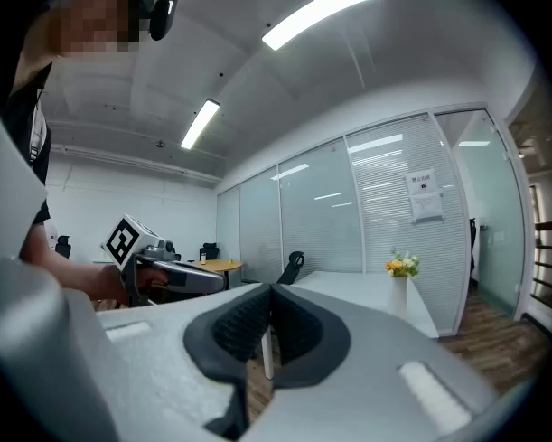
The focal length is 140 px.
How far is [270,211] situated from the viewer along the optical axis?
2.255 metres

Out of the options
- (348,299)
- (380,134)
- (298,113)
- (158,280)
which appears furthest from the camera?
(298,113)

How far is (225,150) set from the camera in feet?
11.117

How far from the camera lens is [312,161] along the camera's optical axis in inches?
71.30

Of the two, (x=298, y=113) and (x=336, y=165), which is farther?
(x=298, y=113)

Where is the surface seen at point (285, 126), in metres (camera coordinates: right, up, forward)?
(0.175, 1.743, 2.193)

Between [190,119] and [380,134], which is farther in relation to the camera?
[190,119]

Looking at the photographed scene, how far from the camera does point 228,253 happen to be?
3.034m

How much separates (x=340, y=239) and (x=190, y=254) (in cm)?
330.1

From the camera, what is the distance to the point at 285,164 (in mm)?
2113

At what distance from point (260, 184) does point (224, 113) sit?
174.2cm

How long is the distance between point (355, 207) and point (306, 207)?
0.634 m

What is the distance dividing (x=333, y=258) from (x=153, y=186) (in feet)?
13.225

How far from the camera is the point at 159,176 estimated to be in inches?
105.75

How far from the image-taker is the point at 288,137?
6.963ft

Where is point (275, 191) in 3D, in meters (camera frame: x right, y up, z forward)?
(-0.014, 0.497, 2.231)

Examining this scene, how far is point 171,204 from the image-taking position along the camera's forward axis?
284.8 cm

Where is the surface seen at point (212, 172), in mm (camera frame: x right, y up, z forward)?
(-1827, 1411, 3585)

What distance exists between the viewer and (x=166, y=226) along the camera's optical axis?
8.902 feet

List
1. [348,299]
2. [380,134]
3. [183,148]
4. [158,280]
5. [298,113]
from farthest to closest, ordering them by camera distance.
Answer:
1. [183,148]
2. [298,113]
3. [380,134]
4. [348,299]
5. [158,280]

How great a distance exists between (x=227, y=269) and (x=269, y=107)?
3.093 m

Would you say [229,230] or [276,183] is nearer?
[276,183]

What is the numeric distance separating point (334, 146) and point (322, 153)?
0.192 meters
